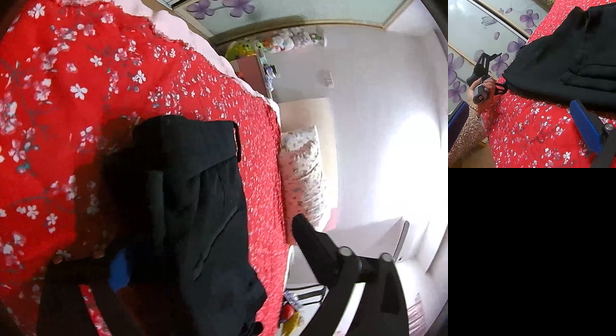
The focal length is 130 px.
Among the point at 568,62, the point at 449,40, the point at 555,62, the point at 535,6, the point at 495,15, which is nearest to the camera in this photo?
the point at 568,62

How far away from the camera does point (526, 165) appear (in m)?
0.15

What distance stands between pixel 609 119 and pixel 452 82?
5.284 ft

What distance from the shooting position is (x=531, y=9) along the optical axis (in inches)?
71.13

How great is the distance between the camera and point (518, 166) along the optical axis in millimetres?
163

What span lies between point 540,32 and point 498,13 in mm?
1356

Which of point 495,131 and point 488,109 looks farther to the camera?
point 488,109

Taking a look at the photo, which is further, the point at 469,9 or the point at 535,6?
the point at 535,6

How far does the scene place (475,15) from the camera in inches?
56.33

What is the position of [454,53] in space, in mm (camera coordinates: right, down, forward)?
(-968, -352, 1321)

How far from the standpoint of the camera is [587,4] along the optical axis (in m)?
0.33

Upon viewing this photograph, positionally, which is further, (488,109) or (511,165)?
(488,109)

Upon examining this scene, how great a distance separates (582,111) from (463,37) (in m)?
1.69

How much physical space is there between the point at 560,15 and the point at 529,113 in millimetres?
488

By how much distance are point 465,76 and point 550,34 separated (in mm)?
1295

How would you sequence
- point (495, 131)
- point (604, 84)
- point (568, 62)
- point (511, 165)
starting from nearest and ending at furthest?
point (604, 84) < point (511, 165) < point (568, 62) < point (495, 131)

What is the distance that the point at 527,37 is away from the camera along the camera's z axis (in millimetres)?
1775

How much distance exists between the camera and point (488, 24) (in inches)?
60.16

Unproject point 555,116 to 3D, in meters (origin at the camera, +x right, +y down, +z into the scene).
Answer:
(0.031, 0.043, 0.162)

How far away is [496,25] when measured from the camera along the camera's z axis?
158.1 cm

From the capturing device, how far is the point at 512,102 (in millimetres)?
319

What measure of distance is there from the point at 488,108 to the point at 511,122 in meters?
0.27

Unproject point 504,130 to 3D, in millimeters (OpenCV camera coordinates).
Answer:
(-66, 119, 296)
